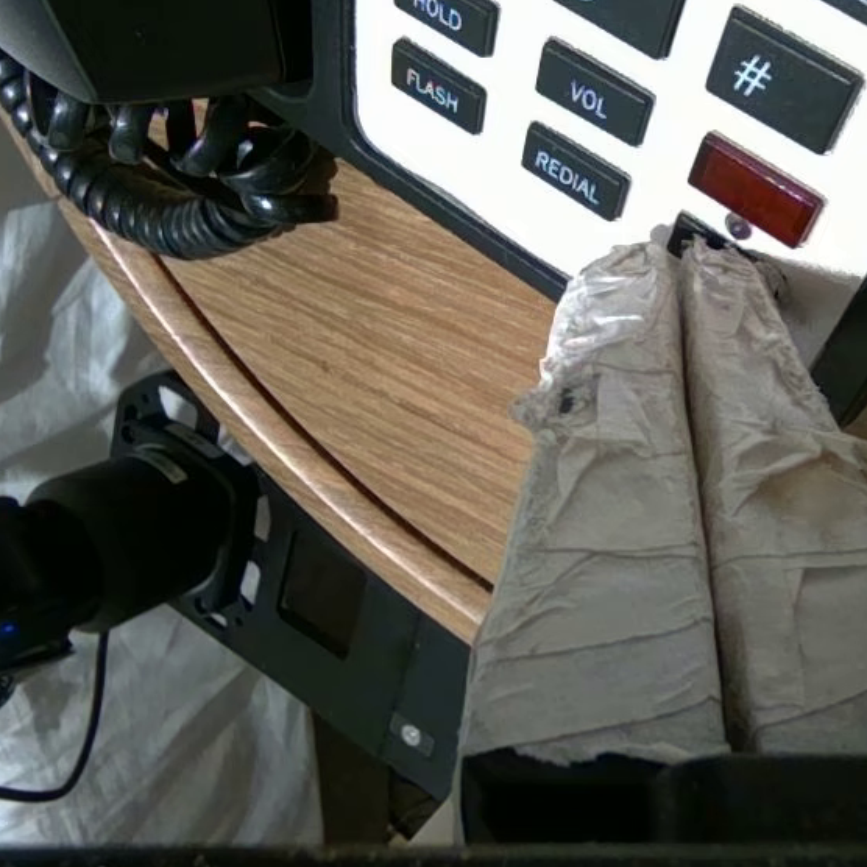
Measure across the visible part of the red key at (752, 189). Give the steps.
True size ≈ 1.5 cm
Edge pixels: (696, 156), (812, 226)
Size in pixels = √((812 - 696)² + (226 - 156)²) = 135 px
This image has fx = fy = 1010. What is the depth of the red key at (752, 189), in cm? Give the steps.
Distance from the camera = focal length · true size / size in pixels = 1010 · 1.5 / 135 = 11.2 cm
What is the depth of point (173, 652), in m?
0.873
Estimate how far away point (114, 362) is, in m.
0.686
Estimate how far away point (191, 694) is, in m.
0.894
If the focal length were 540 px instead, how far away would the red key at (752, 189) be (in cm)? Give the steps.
Distance from the camera = focal length · true size / size in pixels = 540 · 1.5 / 135 = 6.0 cm
